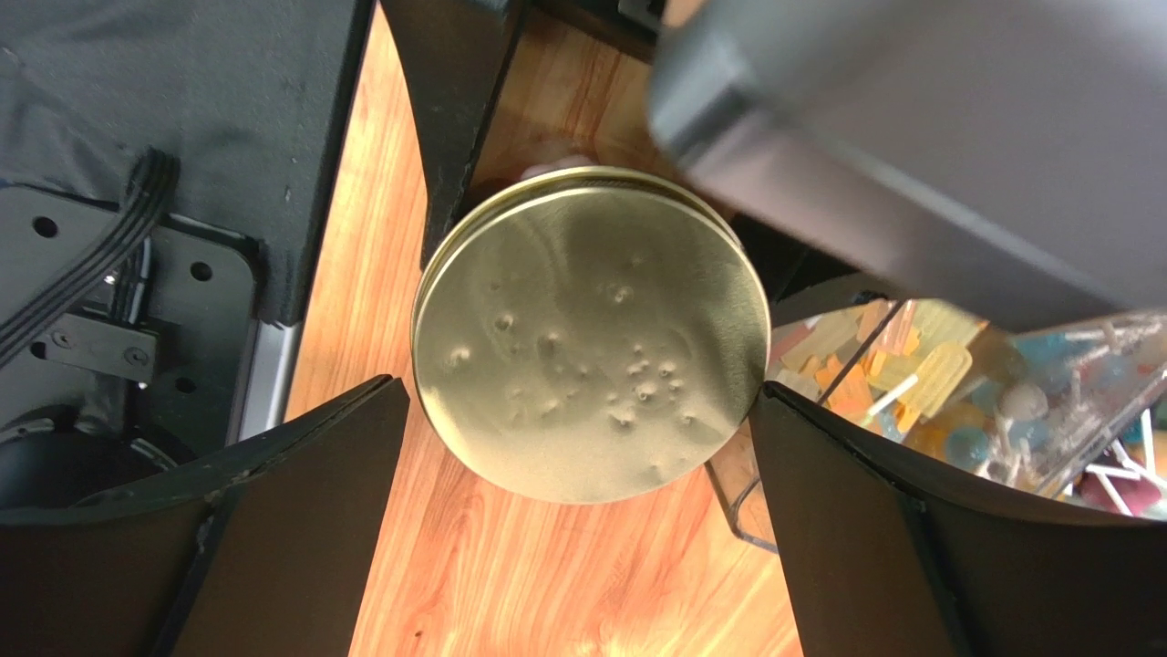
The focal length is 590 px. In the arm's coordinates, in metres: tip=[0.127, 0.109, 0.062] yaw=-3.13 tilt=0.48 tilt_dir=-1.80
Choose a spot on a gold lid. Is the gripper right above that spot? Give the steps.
Gold lid: at (593, 318)
Spot straight below the gripper: (573, 394)
Gap right in the picture ≈ 0.003 m
Gap up in the picture ≈ 0.025 m
Picture right, in the arm's axes = (cos(yaw), sin(yaw)) = (cos(-3.13), sin(-3.13)) = (-1.000, -0.012)
Picture up, in the arm's axes = (-sin(yaw), cos(yaw)) = (0.012, -1.000)
Move = gap right * picture right + gap up * picture up = 0.003 * (-1.000, -0.012) + 0.025 * (0.012, -1.000) = (-0.003, -0.025) m
New position = tip + move = (0.127, 0.109) + (-0.003, -0.025) = (0.124, 0.084) m
Length of the move = sqrt((-0.003)^2 + (-0.025)^2) = 0.025 m
Lined up (within 0.02 m)? 0.025 >= 0.02, so no
